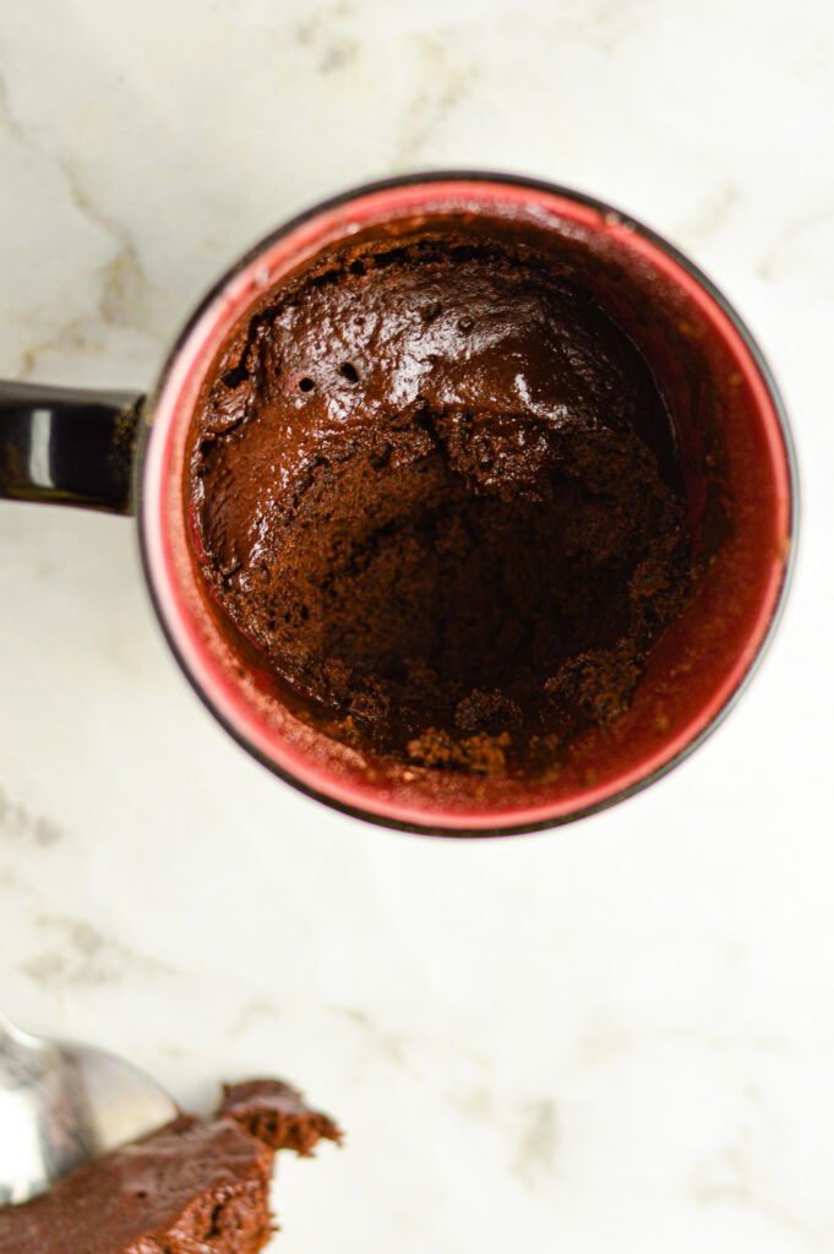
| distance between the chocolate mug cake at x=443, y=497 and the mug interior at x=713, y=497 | 3.7 cm |
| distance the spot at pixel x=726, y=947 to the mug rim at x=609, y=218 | 12.8 cm |
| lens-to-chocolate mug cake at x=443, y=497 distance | 19.3 cm |
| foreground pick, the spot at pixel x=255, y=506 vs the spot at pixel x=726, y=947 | the spot at pixel x=255, y=506 |
